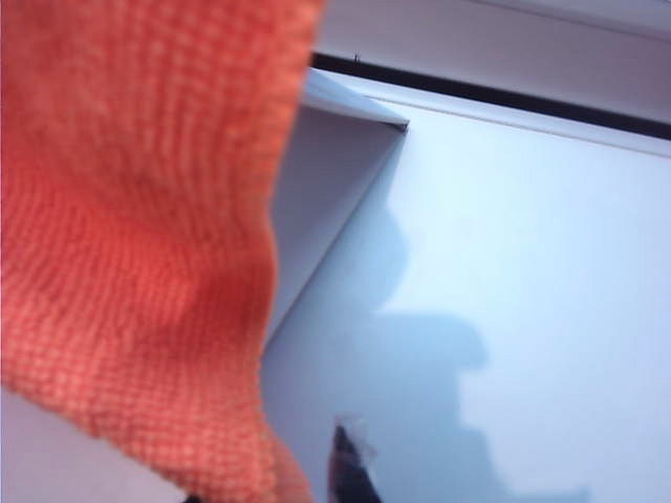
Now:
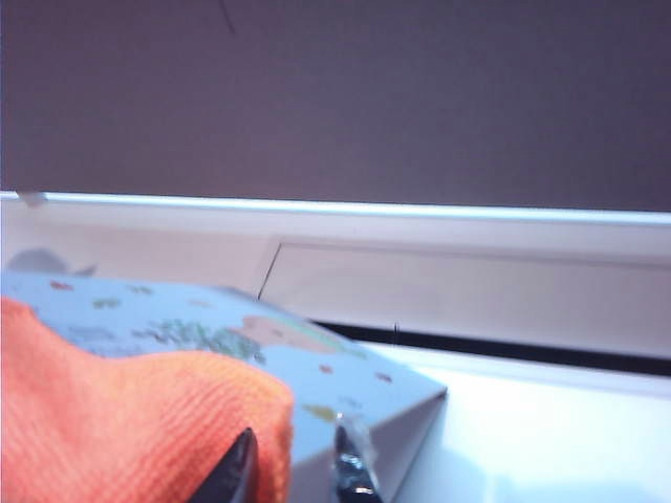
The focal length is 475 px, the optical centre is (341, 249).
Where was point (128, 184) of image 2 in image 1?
out of view
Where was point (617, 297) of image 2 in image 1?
[587, 57]
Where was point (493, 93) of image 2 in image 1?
out of view
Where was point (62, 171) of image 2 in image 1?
out of view
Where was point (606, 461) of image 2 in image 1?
[556, 197]
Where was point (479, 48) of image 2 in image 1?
out of view
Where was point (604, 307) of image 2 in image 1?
[574, 65]
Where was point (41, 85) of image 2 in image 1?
out of view
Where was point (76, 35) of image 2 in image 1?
out of view
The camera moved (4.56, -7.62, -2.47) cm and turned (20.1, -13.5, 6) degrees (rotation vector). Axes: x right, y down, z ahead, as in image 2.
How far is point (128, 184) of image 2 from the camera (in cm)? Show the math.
In image 1: out of view, so can't triangulate
Depth ≈ 48.5 cm
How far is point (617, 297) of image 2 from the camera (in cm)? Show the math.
In image 1: (587, 57)
Lens distortion: small
Without the rotation = (587, 57) rotated by (-20.1, 13.5, -6) degrees = (704, 187)
Shift in y = 187 − 297 = -110 px
Pixels from centre = 187 − 249 = -62 px
Depth = (focal length × move down − pixels from centre × move ahead) / shift = (475 × (-7.62) − (-62) × (-2.47)) / (-110) = (-3619.5 − 153.14) / (-110) = -3772.64 / (-110) = 34.3 cm
